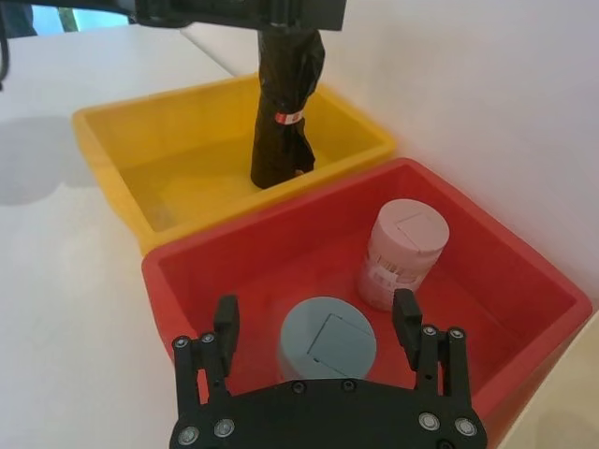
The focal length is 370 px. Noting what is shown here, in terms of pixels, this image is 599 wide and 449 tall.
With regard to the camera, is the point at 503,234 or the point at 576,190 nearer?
the point at 576,190

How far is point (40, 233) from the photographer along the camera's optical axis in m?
0.318

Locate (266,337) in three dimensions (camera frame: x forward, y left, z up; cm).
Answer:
(27.4, 2.3, -8.4)

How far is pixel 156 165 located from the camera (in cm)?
39.0

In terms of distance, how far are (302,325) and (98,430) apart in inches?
5.86

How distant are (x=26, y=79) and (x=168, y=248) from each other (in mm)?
423

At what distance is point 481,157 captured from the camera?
0.986 feet

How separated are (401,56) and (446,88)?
0.053 metres

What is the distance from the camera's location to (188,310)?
10.88 inches

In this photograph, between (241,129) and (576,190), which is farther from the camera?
(241,129)

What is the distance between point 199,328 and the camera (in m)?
0.273

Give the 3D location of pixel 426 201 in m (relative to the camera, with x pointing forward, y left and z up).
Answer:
(0.319, -0.112, 0.020)

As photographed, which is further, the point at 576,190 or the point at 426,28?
the point at 426,28

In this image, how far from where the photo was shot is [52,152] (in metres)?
0.390

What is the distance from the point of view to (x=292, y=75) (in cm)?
28.1

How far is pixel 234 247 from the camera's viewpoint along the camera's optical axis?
26.2 centimetres

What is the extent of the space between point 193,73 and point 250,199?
355 mm

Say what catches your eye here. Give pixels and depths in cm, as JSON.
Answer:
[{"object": "grey-lidded jar", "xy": [328, 343], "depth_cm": 18.4}]
